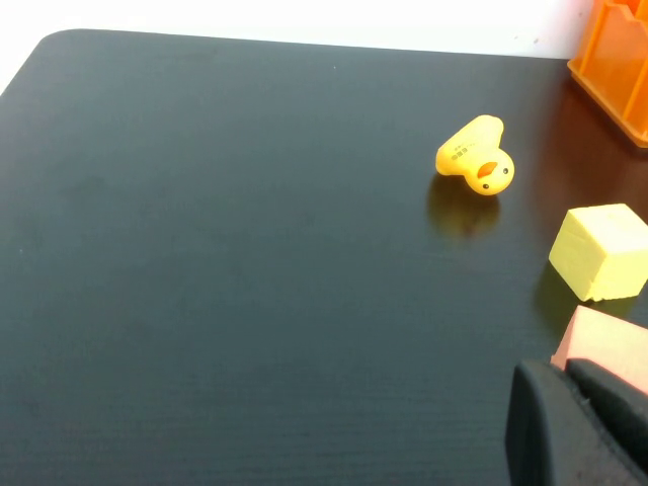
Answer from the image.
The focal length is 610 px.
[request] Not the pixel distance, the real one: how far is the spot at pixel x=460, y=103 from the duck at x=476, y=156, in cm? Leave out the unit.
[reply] 14.0
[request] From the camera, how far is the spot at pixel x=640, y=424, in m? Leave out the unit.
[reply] 0.087
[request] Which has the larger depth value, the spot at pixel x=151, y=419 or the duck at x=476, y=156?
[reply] duck at x=476, y=156
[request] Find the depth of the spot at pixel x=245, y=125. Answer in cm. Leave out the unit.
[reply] 44.3
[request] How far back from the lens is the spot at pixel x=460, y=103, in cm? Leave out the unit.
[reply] 50.2
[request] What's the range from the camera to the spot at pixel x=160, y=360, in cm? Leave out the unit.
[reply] 27.4
